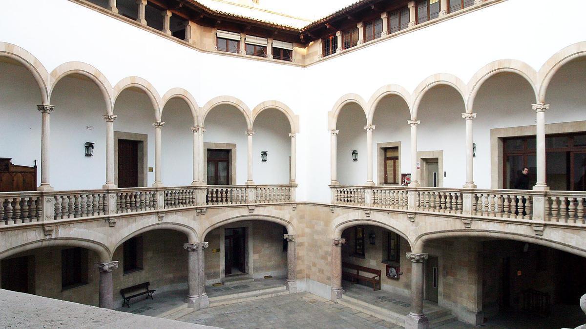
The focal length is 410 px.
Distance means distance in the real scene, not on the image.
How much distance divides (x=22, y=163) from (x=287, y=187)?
9.38m

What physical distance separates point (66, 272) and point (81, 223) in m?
3.64

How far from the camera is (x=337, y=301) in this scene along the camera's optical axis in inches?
635

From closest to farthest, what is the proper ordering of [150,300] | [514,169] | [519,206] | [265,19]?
[519,206]
[514,169]
[150,300]
[265,19]

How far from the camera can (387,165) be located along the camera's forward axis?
17094 millimetres

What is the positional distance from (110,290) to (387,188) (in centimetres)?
924

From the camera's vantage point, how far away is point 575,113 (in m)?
11.5

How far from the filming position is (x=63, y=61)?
35.7ft

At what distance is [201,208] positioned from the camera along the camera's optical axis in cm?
1509

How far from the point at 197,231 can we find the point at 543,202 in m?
11.0

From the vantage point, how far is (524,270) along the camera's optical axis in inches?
611

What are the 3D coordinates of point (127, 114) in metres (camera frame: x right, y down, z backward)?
(-6.07, -1.85, -15.12)

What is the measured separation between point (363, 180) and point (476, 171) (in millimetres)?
4989

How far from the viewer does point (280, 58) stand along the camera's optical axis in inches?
688

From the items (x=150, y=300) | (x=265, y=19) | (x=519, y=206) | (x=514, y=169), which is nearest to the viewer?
(x=519, y=206)

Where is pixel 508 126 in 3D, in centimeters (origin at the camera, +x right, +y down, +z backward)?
(679, -119, -1298)

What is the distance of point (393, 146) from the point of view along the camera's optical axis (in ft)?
54.7

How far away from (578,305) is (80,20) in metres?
19.7

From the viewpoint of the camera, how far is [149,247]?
53.3ft

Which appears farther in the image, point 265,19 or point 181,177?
point 265,19

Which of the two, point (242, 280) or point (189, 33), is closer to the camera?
point (189, 33)

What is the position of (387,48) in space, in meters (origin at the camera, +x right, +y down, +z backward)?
(3.29, -4.03, -14.34)

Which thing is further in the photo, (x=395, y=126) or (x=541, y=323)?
(x=395, y=126)
